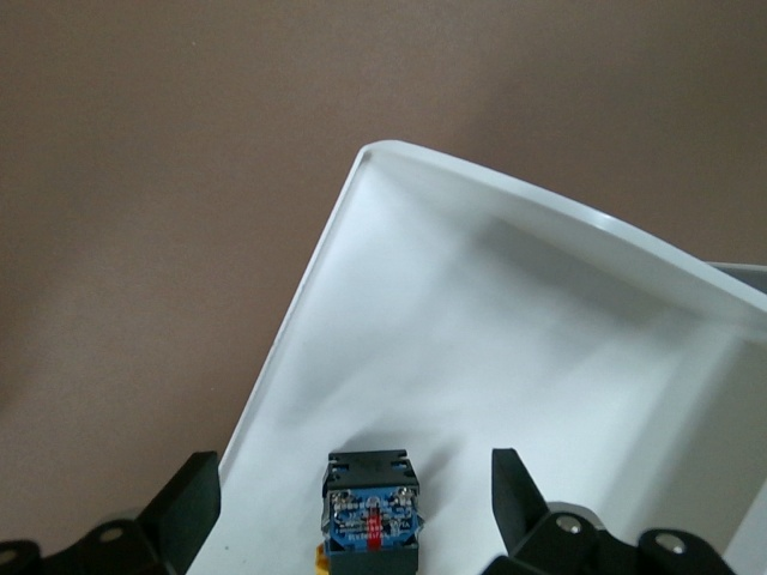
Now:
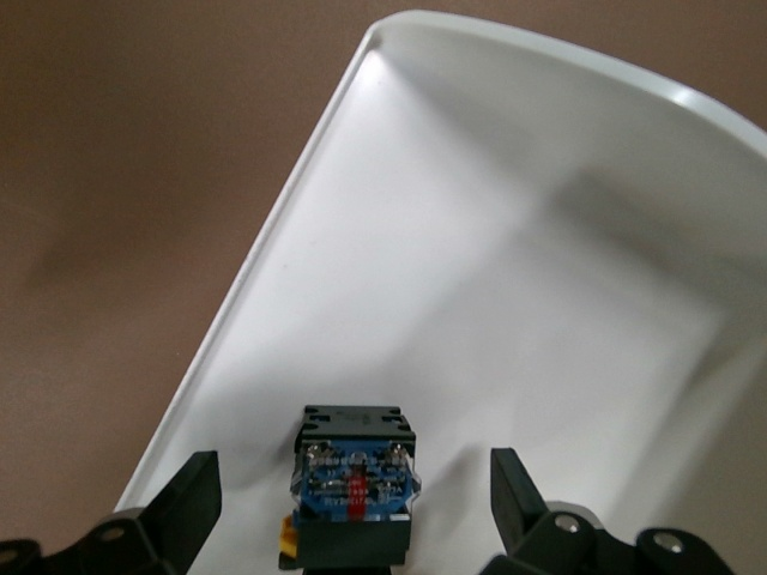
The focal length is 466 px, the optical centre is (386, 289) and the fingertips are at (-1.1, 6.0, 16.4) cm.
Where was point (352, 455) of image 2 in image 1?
[368, 500]
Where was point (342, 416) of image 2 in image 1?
[358, 464]
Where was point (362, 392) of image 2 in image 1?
[375, 440]
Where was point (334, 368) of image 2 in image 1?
[350, 422]
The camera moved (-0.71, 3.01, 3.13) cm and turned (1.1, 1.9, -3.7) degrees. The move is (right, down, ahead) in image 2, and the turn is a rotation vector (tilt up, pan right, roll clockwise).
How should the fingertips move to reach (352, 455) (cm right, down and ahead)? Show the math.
In image 1: (368, 500)
Lens distortion: small
Without the rotation = (368, 500) rotated by (-1.1, -1.9, 3.7) degrees = (338, 509)
Shift in y = 509 - 455 = 54 px
Pixels from centre = 509 - 289 = 220 px
Depth = (focal length * move down - pixels from centre * move ahead) / shift = (466 * 3.01 - 220 * 3.13) / 54 = (1402.66 - 688.6) / 54 = 714.06 / 54 = 13.2 cm
Right of the camera = (x - centre x) * depth / focal length = (352 - 386) * 13.2 / 466 = -1.0 cm
Down from the camera = (y - centre y) * depth / focal length = (455 - 289) * 13.2 / 466 = 4.7 cm
From the fingertips = (right, down, depth) - fingertips = (-1.0, 4.7, 13.2) - (-1.1, 6.0, 16.4) = (0.1, -1.3, -3.2) cm
Would closing now pinch that exact spot? maybe
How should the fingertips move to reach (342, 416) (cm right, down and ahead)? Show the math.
In image 1: (358, 464)
Lens distortion: small
Without the rotation = (358, 464) rotated by (-1.1, -1.9, 3.7) degrees = (331, 472)
Shift in y = 472 - 416 = 56 px
Pixels from centre = 472 - 289 = 183 px
Depth = (focal length * move down - pixels from centre * move ahead) / shift = (466 * 3.01 - 183 * 3.13) / 56 = (1402.66 - 572.79) / 56 = 829.87 / 56 = 14.8 cm
Right of the camera = (x - centre x) * depth / focal length = (342 - 386) * 14.8 / 466 = -1.4 cm
Down from the camera = (y - centre y) * depth / focal length = (416 - 289) * 14.8 / 466 = 4.0 cm
From the fingertips = (right, down, depth) - fingertips = (-1.4, 4.0, 14.8) - (-1.1, 6.0, 16.4) = (-0.3, -2.0, -1.6) cm
Would closing now pinch that exact spot? no
